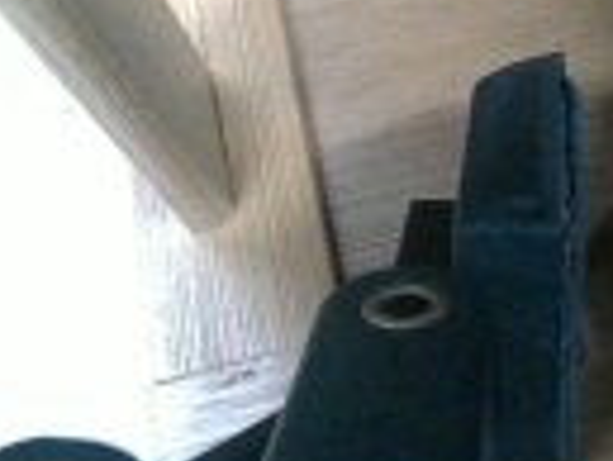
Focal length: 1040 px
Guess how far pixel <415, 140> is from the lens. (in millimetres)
122 millimetres
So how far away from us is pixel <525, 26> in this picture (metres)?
0.125 metres
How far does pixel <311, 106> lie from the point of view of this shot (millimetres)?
126 millimetres
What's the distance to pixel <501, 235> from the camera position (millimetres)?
73 millimetres
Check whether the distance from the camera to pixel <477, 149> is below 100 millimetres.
yep
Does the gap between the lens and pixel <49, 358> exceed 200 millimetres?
nope
